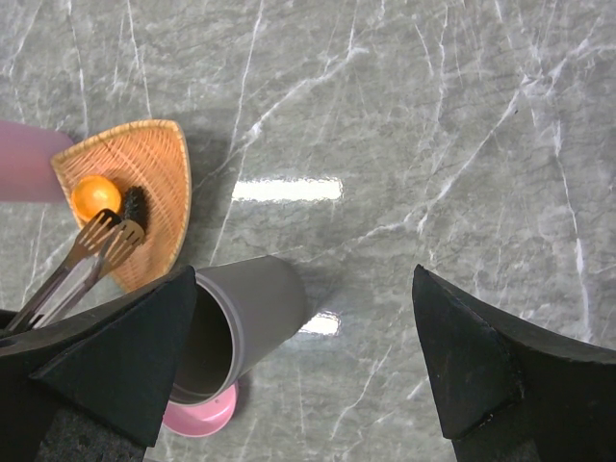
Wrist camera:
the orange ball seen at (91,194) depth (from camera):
47.7 cm.
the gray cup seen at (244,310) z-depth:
30.0 cm.
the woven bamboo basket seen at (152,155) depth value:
46.7 cm.
